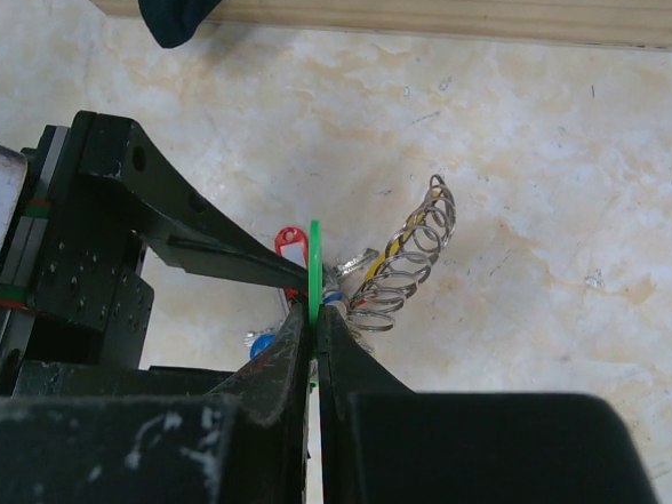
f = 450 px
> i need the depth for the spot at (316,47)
Its depth is about 30.5 cm.
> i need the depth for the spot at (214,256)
Its depth is about 18.1 cm.
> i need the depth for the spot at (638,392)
Its depth is about 26.6 cm.
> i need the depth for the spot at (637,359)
Its depth is about 26.7 cm.
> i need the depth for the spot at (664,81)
Its depth is about 27.5 cm.
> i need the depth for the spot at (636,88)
Its depth is about 27.6 cm.
